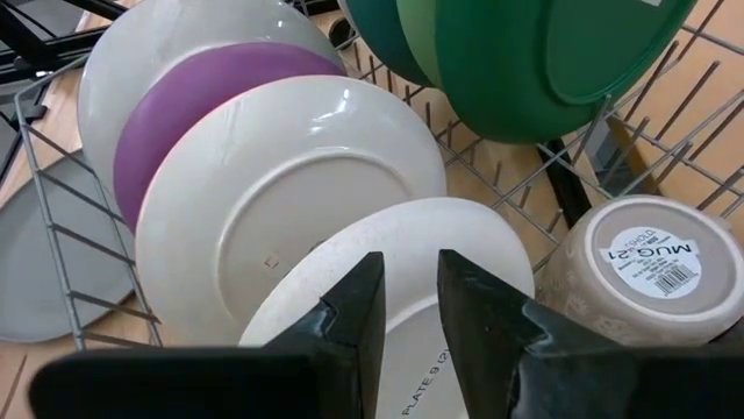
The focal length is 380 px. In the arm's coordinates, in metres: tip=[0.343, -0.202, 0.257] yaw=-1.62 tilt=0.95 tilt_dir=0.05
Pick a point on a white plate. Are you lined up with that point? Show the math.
White plate: at (395, 262)
Going straight down, the gripper lands at: (413, 346)
Error right in the picture ≈ -0.004 m
Error up in the picture ≈ 0.028 m
Picture right, in the arm's axes = (cos(yaw), sin(yaw)) = (cos(-1.62), sin(-1.62)) = (-0.049, -0.999)
Picture up, in the arm's axes = (-sin(yaw), cos(yaw)) = (0.999, -0.049)
Move = error right · picture right + error up · picture up = -0.004 · (-0.049, -0.999) + 0.028 · (0.999, -0.049) = (0.028, 0.003) m
New position = tip + move = (0.343, -0.202) + (0.028, 0.003) = (0.371, -0.199) m
Distance to move = √(0.028² + 0.003²) = 0.028 m
Lined up (within 0.02 m)? 0.028 ≥ 0.02, so no
